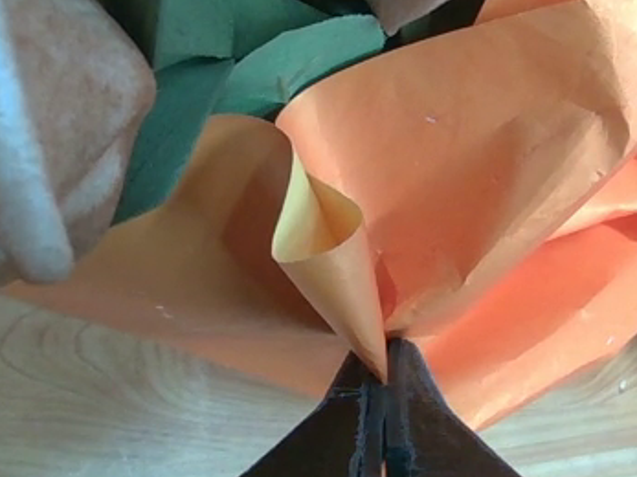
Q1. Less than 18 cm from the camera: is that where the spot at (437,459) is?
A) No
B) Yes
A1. B

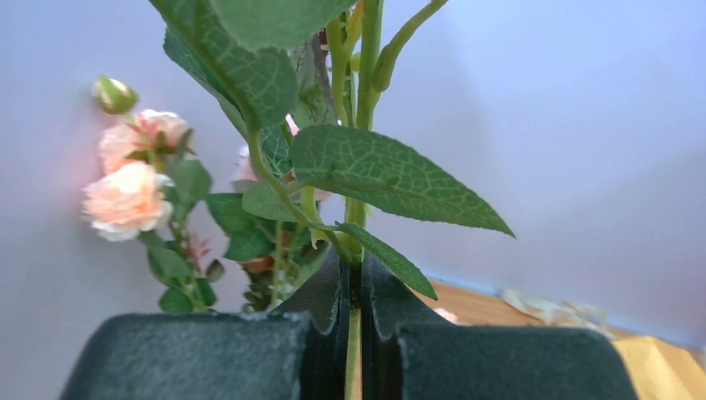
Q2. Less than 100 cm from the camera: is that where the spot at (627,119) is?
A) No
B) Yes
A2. B

